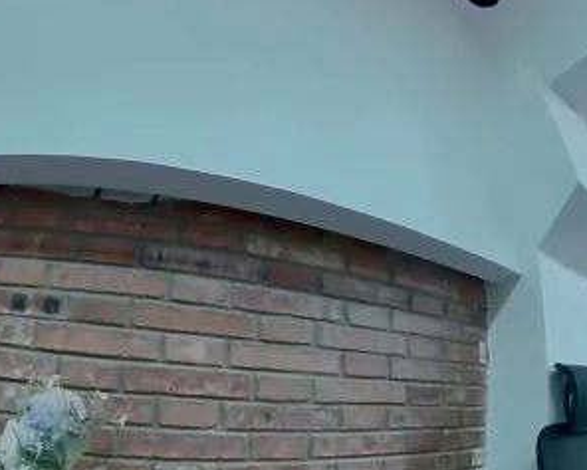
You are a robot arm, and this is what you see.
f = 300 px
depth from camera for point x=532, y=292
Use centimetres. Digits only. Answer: 63.7
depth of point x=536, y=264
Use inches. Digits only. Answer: 25.7
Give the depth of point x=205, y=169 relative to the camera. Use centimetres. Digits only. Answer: 51.8
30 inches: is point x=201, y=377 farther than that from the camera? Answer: no
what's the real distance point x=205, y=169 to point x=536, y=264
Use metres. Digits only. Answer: 0.801
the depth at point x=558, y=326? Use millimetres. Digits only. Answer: 583
